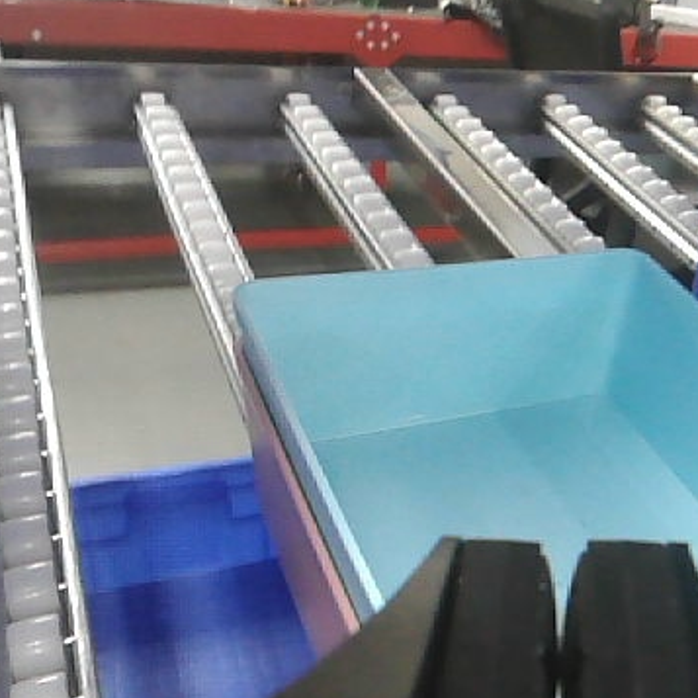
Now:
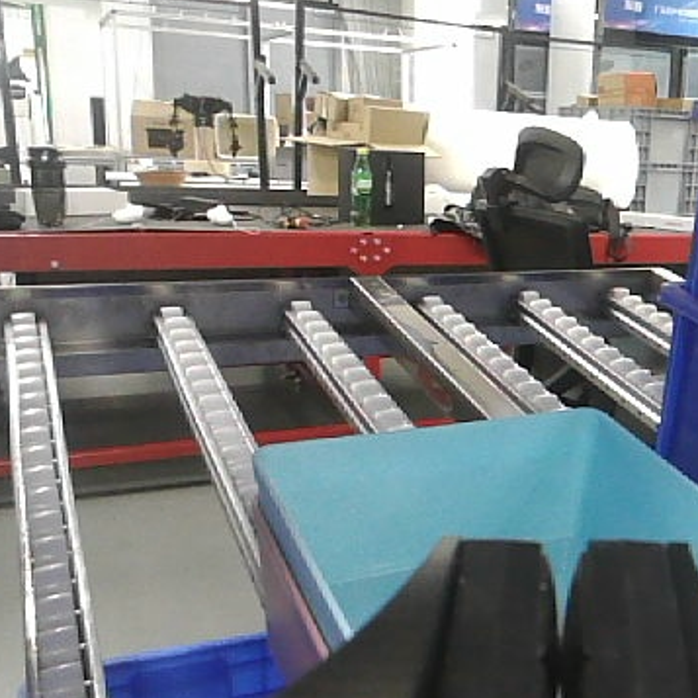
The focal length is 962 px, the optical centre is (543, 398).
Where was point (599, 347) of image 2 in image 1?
[631, 165]
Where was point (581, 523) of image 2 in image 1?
[611, 382]
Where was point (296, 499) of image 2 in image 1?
[287, 344]
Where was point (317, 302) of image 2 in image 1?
[317, 95]
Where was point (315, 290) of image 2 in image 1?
[315, 81]
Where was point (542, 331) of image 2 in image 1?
[567, 143]
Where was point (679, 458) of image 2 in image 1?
out of view
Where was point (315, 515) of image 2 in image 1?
[310, 362]
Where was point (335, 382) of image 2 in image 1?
[335, 192]
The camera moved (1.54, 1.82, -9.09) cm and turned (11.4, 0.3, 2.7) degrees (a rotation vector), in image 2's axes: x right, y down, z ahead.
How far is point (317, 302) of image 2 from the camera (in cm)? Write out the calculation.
In image 1: (317, 95)
Lens distortion: small
With the camera's turn undone = (317, 95) rotated by (-11.4, -0.3, -2.7) degrees = (312, 306)
Disparity in x = 312 - 317 = -5 px, too small to triangulate
Depth ≈ 126.6 cm
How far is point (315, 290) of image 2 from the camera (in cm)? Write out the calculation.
In image 1: (315, 81)
Lens distortion: small
With the camera's turn undone = (315, 81) rotated by (-11.4, -0.3, -2.7) degrees = (310, 293)
Disparity in x = 310 - 315 = -5 px, too small to triangulate
Depth ≈ 126.7 cm
